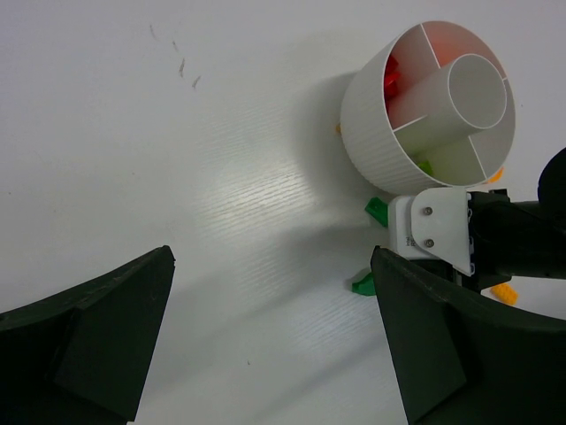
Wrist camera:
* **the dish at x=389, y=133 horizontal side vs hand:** Right
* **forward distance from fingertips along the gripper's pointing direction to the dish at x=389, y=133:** 14.2 cm
